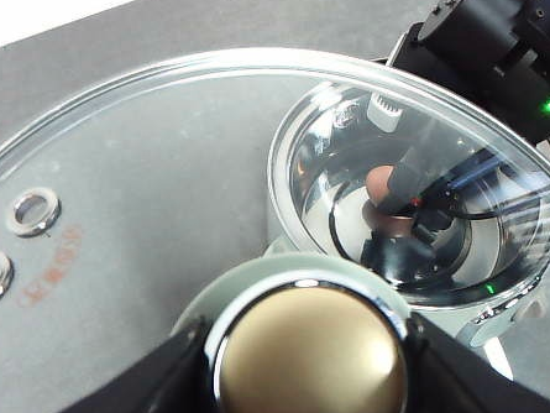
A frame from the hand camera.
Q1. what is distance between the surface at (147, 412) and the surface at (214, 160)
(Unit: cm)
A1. 44.4

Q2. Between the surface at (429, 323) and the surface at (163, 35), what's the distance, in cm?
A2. 67.9

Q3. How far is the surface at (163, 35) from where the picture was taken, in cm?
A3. 72.9

